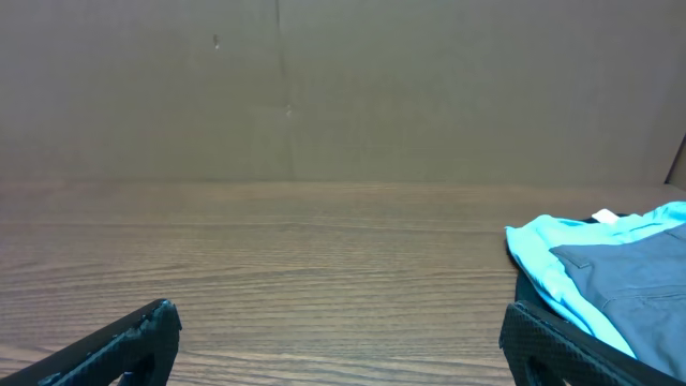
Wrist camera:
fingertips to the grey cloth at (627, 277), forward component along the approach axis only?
8.1 in

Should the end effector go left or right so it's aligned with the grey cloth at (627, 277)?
right

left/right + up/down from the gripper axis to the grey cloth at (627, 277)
right 11.2 in / down 5.8 in

